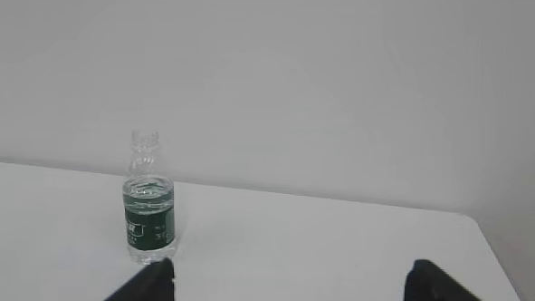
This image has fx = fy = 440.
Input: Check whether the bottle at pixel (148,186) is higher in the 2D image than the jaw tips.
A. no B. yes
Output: B
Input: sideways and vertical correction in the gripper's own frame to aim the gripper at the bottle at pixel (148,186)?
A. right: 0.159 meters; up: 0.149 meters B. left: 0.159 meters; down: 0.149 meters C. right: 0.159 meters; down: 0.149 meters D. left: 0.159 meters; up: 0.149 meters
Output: B
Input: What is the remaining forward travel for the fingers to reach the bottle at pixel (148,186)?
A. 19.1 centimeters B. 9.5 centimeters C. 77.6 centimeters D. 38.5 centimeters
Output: D
